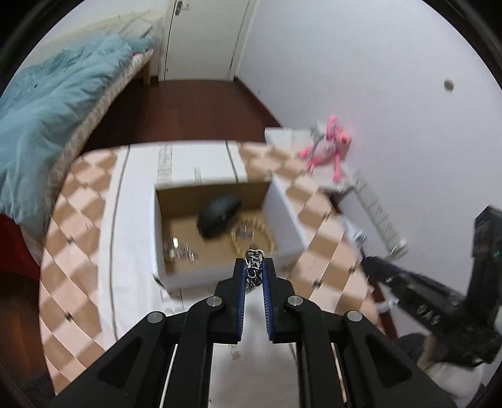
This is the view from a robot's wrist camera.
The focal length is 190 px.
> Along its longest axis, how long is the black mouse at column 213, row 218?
7.4 cm
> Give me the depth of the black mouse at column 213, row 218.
24.8 cm
